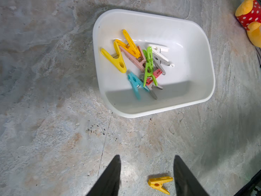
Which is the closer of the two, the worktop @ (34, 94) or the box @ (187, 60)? Looking at the worktop @ (34, 94) and the box @ (187, 60), the camera sits closer to the worktop.
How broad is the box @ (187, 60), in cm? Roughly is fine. The span of the box @ (187, 60) from edge to edge is 17 cm.
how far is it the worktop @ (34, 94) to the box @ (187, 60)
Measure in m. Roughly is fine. Straight-line distance, the worktop @ (34, 94) to the box @ (187, 60): 0.33 m.
